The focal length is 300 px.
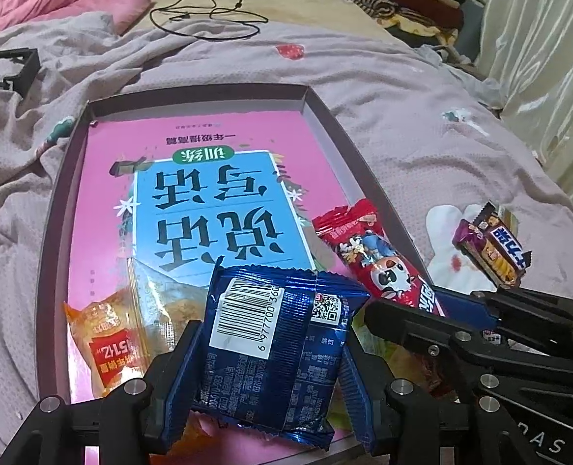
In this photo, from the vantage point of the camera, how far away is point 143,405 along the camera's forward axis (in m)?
0.064

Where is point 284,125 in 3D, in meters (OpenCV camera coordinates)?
(-0.001, -0.103, 0.281)

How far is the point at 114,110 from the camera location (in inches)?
9.34

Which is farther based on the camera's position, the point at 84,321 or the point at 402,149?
the point at 402,149

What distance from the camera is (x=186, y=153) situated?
0.778ft

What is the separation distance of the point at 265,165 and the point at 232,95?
0.309 ft

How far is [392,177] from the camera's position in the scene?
27.1 centimetres

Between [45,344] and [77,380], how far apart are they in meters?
0.027

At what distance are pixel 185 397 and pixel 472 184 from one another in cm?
32.3

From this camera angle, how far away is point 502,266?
222mm

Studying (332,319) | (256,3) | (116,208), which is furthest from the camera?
(256,3)

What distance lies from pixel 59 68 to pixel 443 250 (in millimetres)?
481

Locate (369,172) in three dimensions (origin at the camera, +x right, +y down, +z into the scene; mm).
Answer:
(64, -46, 225)

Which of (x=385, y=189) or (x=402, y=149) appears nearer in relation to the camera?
(x=385, y=189)

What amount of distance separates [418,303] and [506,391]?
0.214 feet

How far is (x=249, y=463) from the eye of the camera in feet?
0.391

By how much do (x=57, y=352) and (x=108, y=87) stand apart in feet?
0.878

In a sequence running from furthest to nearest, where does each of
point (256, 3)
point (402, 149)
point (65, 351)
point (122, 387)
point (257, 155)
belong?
point (256, 3) → point (402, 149) → point (257, 155) → point (65, 351) → point (122, 387)

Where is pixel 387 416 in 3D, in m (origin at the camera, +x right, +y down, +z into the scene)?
(0.027, 0.047, 0.065)

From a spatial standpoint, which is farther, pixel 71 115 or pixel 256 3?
pixel 256 3

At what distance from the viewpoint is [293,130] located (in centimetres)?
27.9

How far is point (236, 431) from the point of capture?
0.422ft

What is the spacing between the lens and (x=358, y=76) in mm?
398
